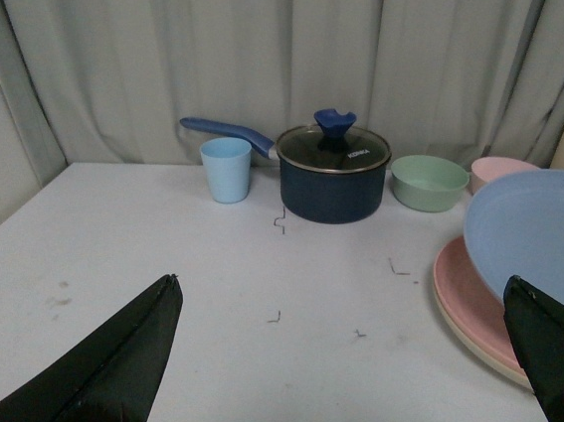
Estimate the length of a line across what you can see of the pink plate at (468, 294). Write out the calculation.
Real span ≈ 15.3 cm
Edge pixels: (439, 253), (514, 381)
Apparent span = √((514 − 439)² + (381 − 253)²) = 148 px
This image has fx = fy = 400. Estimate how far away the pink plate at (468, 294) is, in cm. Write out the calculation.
Depth = focal length × real span / apparent span = 400 × 15.3 / 148 = 41.4 cm
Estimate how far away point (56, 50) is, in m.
0.576
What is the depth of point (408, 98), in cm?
62.0
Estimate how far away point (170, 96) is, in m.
0.629
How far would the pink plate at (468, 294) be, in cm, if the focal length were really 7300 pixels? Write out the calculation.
Depth = focal length × real span / apparent span = 7300 × 15.3 / 148 = 754.7 cm
